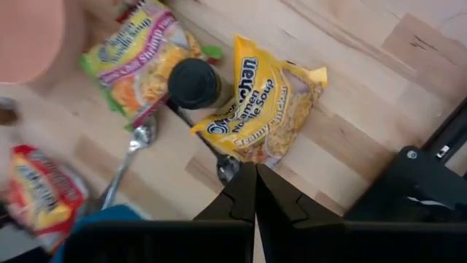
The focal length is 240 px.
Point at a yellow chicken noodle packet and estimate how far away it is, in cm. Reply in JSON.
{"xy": [266, 102], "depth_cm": 22.9}
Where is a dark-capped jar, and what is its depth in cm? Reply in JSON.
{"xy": [194, 83], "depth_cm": 20.1}
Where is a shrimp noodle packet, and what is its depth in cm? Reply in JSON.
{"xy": [135, 62], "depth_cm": 27.1}
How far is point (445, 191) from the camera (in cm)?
24.9
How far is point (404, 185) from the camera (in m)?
0.26
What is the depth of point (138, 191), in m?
0.34
